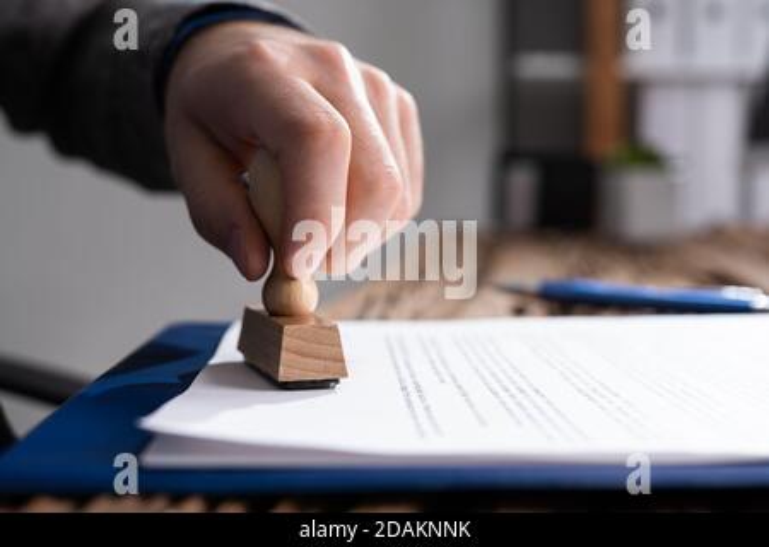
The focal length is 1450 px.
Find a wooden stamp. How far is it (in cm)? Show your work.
Location: (286, 306)
Edge pixels: (257, 154), (303, 388)
Size in pixels = sqrt((303 - 257)**2 + (388 - 154)**2) = 238 px
Physical size ~ 8.4 cm
Distance = focal length * physical size / size in pixels = 1450 * 8.4 / 238 = 51.2 cm
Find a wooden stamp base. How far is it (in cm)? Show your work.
Location: (293, 349)
Edge pixels: (241, 330), (346, 368)
Size in pixels = sqrt((346 - 241)**2 + (368 - 330)**2) = 112 px
Physical size ~ 3.8 cm
Distance = focal length * physical size / size in pixels = 1450 * 3.8 / 112 = 49.2 cm
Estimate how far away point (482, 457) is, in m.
0.42
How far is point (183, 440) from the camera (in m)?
0.44
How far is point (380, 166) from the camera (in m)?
0.55
